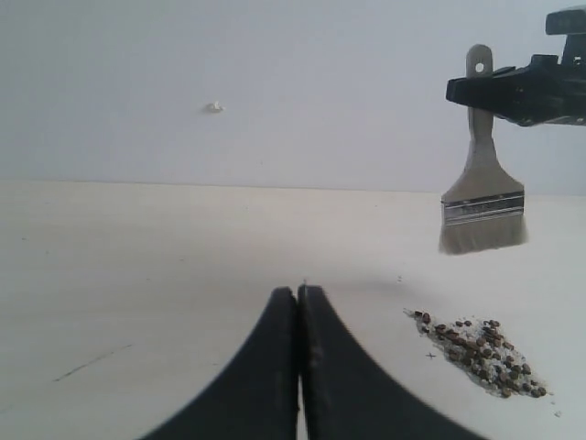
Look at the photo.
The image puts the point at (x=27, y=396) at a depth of 31.5cm.
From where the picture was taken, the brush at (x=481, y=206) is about 39.9cm away.
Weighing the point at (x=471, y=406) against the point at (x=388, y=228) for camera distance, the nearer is the point at (x=471, y=406).
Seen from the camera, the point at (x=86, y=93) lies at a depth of 58.9cm.
